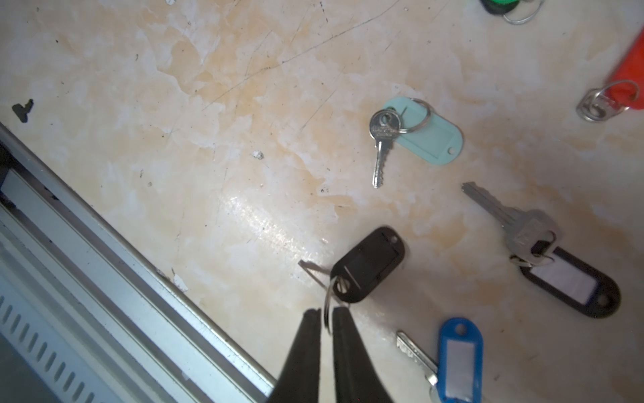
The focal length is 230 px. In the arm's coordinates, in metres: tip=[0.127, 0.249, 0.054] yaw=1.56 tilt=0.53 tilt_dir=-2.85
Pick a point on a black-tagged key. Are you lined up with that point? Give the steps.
Black-tagged key: pixel (363, 267)
Where the gripper would land: (335, 295)
Error right in the picture ~ 0.015 m
Error up in the picture ~ 0.015 m
Picture right, in the arm's axes = (cos(yaw), sin(yaw)) = (cos(1.56), sin(1.56)) = (0.011, 1.000)
Picture up, in the arm's axes = (-sin(yaw), cos(yaw)) = (-1.000, 0.011)
Move = error right * picture right + error up * picture up = 0.015 * (0.011, 1.000) + 0.015 * (-1.000, 0.011) = (-0.015, 0.015) m
Target = tip + move = (0.127, 0.249) + (-0.015, 0.015) = (0.112, 0.264) m
Length of the move = sqrt((-0.015)**2 + 0.015**2) = 0.021 m
Lined up (within 0.02 m)? 0.021 >= 0.02, so no
